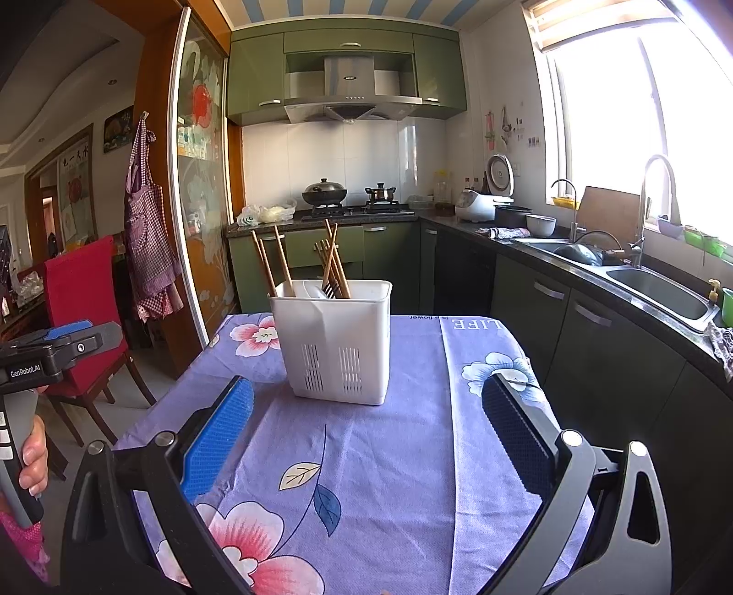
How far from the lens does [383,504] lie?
8.89 inches

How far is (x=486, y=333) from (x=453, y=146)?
2090 millimetres

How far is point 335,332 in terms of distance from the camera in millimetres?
321

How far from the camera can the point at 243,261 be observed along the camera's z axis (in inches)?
67.53

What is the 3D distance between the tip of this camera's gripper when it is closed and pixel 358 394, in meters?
0.244

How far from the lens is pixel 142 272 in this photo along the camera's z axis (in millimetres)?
1013

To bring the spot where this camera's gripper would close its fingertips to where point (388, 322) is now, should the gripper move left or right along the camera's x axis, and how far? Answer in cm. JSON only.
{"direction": "right", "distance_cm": 2.6}

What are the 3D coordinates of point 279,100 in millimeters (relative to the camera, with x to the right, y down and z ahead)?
(-574, -1362, 1486)

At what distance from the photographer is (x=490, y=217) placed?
1374 mm

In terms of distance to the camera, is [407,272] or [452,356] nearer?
[452,356]

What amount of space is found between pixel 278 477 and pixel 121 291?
2294mm

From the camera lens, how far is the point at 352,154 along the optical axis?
206.4cm

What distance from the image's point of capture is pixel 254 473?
0.846 feet

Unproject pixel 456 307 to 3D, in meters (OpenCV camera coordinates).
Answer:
(0.473, 0.029, 1.400)

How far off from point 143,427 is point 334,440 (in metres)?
0.295

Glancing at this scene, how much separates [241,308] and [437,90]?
84.07 inches

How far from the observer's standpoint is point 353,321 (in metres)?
0.309

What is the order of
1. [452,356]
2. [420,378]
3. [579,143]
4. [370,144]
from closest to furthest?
[420,378]
[452,356]
[579,143]
[370,144]

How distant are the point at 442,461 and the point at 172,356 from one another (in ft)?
5.353

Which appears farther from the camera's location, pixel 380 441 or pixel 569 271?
pixel 569 271

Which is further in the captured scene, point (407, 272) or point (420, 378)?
point (407, 272)

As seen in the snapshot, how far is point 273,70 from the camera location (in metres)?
1.394

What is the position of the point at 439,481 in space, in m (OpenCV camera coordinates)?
(0.079, 0.188, 0.246)

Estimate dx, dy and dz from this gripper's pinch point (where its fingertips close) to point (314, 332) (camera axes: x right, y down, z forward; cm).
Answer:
(-5.9, 0.0, 19.7)

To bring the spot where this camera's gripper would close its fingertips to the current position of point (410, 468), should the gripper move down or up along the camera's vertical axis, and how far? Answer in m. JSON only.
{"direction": "down", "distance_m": 0.144}

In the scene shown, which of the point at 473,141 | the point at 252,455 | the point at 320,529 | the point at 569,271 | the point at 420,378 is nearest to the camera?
the point at 320,529

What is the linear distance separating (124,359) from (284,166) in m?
1.791
